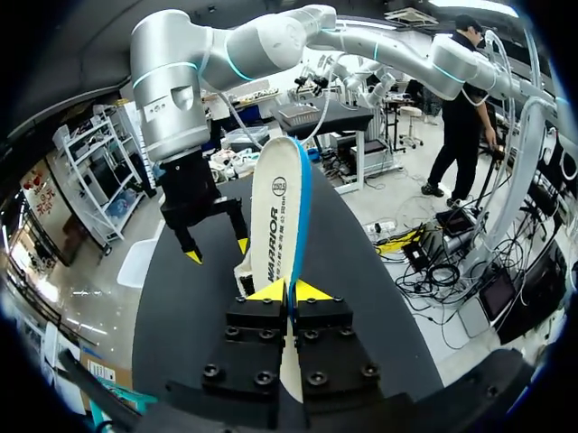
[request] What's the distance between the spot at column 141, row 252 and the spot at column 414, row 170? Give it in mm. Return JSON.
[reply] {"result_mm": 2649}
[request] What's the distance between the spot at column 420, row 248 and the spot at column 201, row 238? Give it in mm. Return JSON.
[reply] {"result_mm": 1236}
[request] What's the distance between the spot at column 167, row 345 and the spot at column 314, row 234? Give it in mm. Return JSON.
[reply] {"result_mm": 485}
[request] Say whether the spot at column 167, row 345 is located less than 100 mm from the camera that shot this. Return JSON.
[reply] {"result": false}
[request] Estimate the distance from the camera to the spot at column 314, row 234. Give it in mm. Return JSON.
[reply] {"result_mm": 489}
